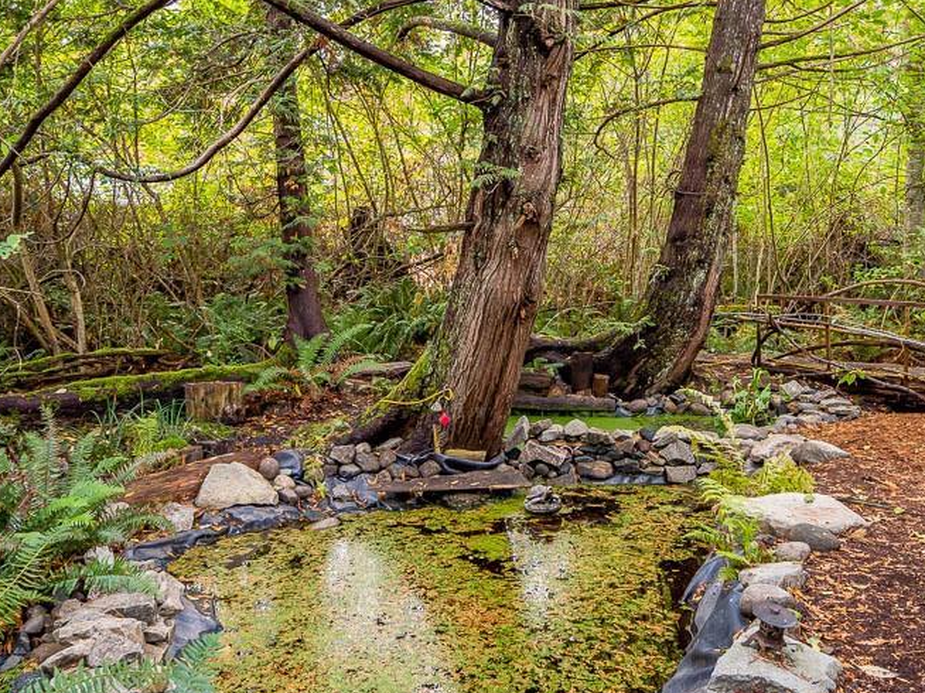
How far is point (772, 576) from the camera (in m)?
3.11
